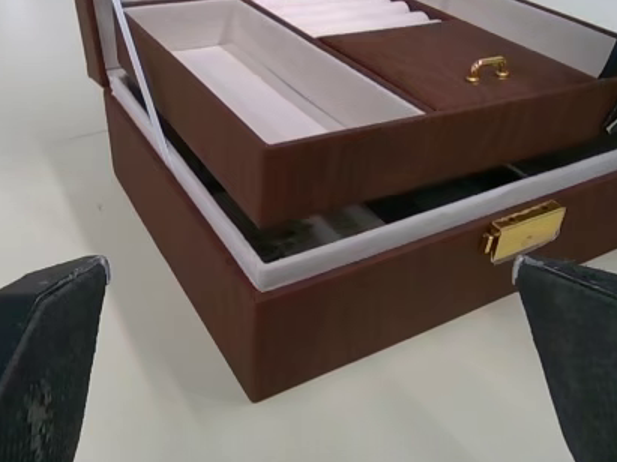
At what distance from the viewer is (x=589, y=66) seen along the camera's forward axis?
284 mm

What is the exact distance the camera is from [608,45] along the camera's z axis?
0.905 feet

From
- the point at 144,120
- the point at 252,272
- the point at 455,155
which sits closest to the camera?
the point at 252,272

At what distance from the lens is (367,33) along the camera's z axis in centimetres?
29.3

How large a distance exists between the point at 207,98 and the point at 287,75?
0.299 feet

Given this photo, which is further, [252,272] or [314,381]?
[314,381]

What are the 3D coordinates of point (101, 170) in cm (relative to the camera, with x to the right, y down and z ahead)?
(-11.5, -3.4, 32.0)

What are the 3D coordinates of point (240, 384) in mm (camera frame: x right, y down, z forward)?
(-24, 55, 211)

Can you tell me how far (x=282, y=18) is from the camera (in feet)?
0.93

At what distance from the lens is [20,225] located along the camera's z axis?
0.28m

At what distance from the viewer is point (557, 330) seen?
90 millimetres

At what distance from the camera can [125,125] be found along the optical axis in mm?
264

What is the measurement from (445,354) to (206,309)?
0.305ft

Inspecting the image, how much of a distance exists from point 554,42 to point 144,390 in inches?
9.85

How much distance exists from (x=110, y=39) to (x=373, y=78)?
0.478 ft

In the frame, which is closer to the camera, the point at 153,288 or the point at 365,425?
the point at 365,425

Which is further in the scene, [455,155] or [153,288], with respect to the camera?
[153,288]

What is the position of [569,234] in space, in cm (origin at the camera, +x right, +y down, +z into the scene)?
(10.8, 0.1, 25.3)

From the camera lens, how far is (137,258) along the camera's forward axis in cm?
26.3

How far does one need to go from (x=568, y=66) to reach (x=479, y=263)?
12.0 centimetres

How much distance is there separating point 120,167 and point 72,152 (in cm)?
5.5

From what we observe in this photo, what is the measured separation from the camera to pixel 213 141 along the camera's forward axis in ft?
0.64

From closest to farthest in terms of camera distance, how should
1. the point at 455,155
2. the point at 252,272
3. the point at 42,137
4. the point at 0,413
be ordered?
the point at 0,413, the point at 252,272, the point at 455,155, the point at 42,137
